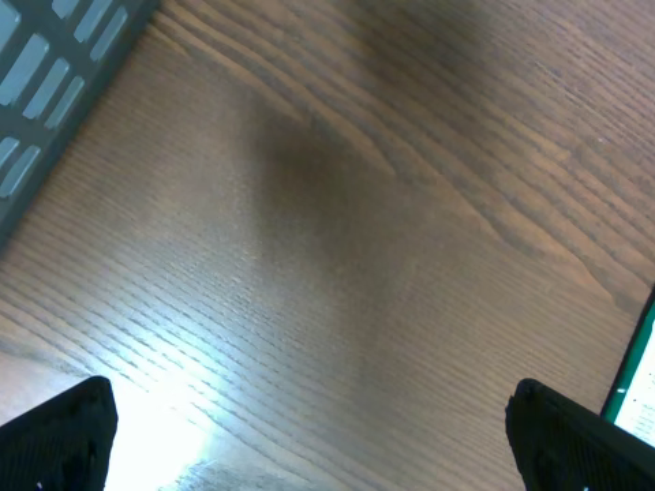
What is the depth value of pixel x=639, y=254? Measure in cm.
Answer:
28.9
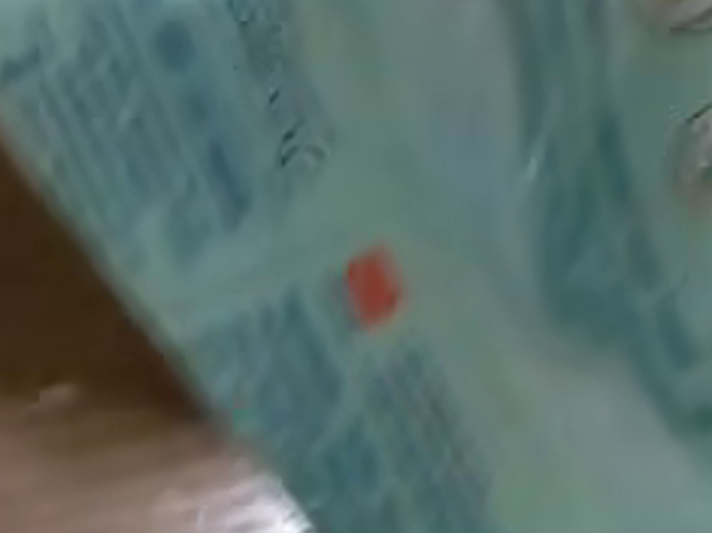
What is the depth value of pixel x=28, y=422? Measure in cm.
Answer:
12.0
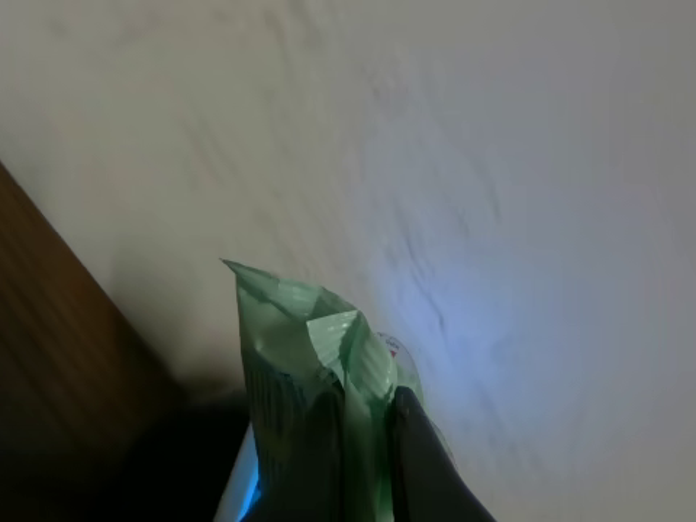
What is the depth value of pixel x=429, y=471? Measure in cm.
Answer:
6.6
